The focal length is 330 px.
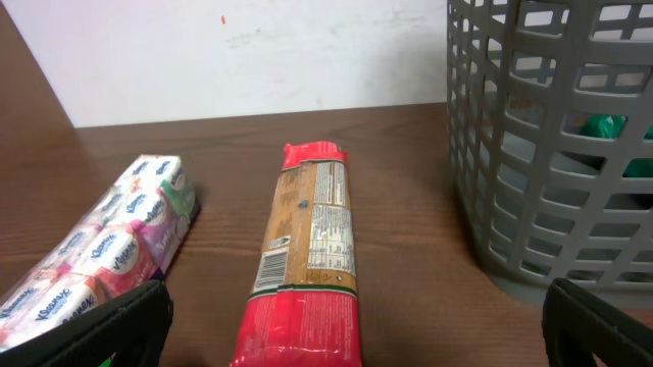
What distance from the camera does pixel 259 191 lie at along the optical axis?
42.9 centimetres

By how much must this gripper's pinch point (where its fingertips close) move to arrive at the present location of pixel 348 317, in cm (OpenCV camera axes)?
(1.5, 6.5, 14.8)

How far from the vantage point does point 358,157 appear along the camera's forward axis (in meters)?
0.476

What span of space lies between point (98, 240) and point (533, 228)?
1.080 feet

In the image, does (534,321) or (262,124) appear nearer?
(534,321)

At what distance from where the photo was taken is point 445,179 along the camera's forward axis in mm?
414

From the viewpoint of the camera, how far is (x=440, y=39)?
54.4cm

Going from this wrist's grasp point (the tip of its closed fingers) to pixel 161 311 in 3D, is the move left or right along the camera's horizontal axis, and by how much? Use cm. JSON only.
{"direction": "left", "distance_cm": 4.6}

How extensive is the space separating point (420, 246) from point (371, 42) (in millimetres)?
374

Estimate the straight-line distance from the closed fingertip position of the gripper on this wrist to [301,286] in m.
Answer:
0.172

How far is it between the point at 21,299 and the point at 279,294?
0.172 m

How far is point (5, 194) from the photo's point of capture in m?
0.477

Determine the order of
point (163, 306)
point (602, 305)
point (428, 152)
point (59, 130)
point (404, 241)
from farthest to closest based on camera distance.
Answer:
point (59, 130)
point (428, 152)
point (404, 241)
point (163, 306)
point (602, 305)

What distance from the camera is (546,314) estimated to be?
7.1cm

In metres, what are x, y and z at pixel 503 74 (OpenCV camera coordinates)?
(0.098, -0.061, 0.184)

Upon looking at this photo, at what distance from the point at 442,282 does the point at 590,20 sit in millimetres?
219

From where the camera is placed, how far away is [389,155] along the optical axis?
47.4 cm

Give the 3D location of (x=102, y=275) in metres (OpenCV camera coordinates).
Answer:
(-0.168, 0.068, 0.243)

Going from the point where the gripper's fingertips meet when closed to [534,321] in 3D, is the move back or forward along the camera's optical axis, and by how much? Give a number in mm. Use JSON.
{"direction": "back", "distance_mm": 19}

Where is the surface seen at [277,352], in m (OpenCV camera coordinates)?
(-0.035, 0.113, 0.222)

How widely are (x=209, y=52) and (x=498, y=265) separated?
548mm

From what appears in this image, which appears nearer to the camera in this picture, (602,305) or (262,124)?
(602,305)

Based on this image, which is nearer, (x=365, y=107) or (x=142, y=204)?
(x=142, y=204)

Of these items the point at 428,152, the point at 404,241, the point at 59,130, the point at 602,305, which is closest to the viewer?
the point at 602,305

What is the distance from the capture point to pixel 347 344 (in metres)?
0.228

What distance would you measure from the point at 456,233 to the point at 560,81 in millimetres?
207

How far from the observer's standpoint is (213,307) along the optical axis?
29.0 cm
